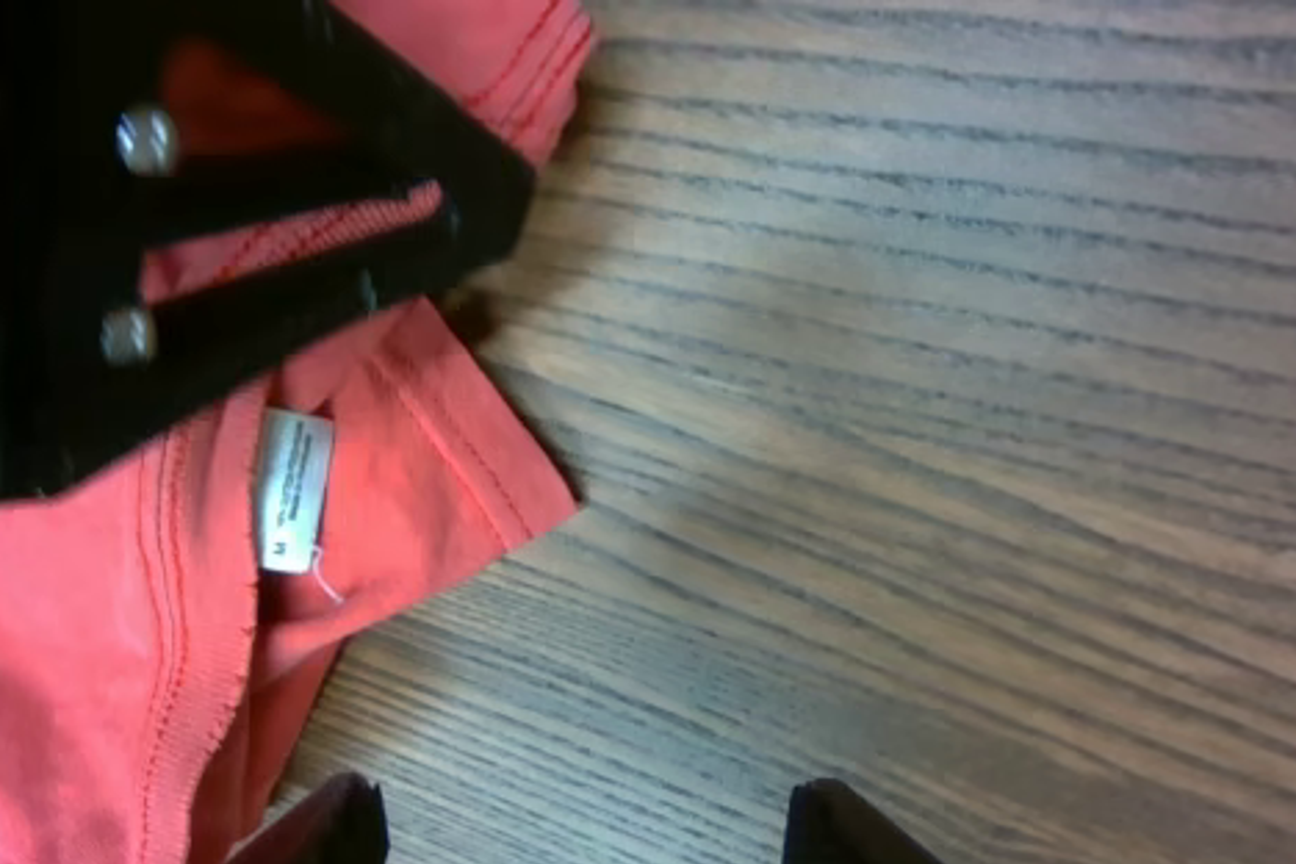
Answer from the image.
Which side edge, right or left, could the red cloth at column 26, row 652 reach only after the longer sideways trip? Answer: right
From the viewpoint of someone looking back toward the camera, is the small white tag at column 297, row 433 on their left or right? Answer: right
Is the small white tag at column 297, row 433 neither left of the centre nor in the exact middle of the photo? Answer: no
